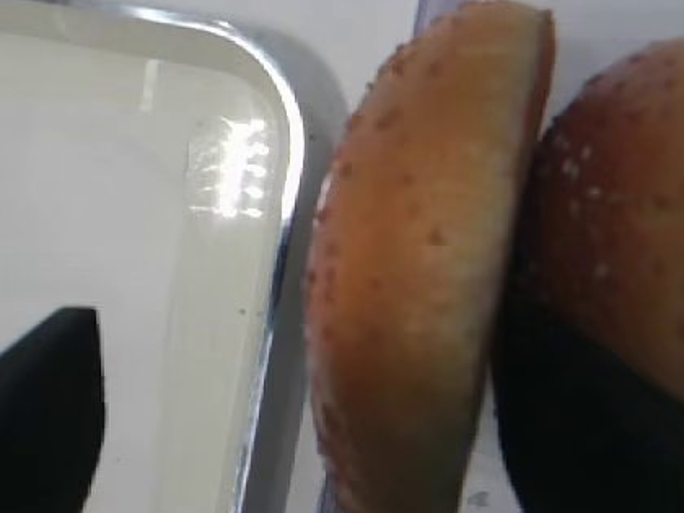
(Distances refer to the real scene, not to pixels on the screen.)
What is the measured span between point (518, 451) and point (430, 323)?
33 mm

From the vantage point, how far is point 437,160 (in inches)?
3.91

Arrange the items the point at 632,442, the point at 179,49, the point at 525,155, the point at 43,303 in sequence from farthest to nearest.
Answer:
the point at 43,303, the point at 179,49, the point at 525,155, the point at 632,442

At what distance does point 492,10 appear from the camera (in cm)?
11.8

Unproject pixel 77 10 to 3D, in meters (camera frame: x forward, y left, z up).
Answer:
(0.186, 0.064, 0.059)

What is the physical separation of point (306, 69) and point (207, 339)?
7.7cm

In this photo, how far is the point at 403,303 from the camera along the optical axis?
97 millimetres

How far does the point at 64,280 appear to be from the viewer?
0.22 meters

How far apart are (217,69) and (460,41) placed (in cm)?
10.5

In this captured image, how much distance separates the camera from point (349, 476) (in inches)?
4.42

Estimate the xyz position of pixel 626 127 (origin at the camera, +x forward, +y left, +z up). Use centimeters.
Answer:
(12.1, -4.3, 1.9)

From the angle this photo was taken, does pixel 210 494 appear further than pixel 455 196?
Yes

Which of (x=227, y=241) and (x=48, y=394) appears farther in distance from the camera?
(x=227, y=241)

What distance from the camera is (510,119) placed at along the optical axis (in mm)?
102

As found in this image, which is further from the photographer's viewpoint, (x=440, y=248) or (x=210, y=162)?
(x=210, y=162)

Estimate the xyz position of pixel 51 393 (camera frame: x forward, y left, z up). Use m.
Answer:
(0.099, 0.036, -0.017)

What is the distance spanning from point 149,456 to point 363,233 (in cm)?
14.4

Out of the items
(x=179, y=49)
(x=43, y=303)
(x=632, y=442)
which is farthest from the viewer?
(x=43, y=303)

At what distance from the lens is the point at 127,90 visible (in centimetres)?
20.8

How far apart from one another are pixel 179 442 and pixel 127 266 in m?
0.05

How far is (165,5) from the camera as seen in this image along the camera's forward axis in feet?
0.67

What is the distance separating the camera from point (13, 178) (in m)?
0.22
